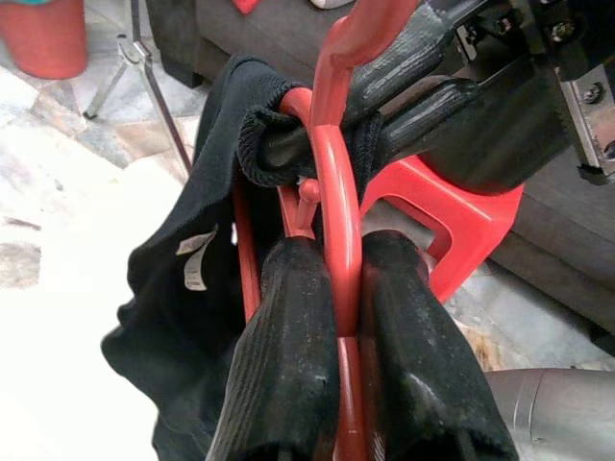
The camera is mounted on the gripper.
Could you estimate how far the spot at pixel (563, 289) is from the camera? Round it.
I'd estimate 1.04 meters.
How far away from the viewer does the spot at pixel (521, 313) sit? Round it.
It's about 1.11 meters away.
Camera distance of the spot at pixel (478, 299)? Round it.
The camera is 1.10 meters from the spot at pixel (478, 299).
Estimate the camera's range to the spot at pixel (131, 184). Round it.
Somewhere near 0.96 meters.
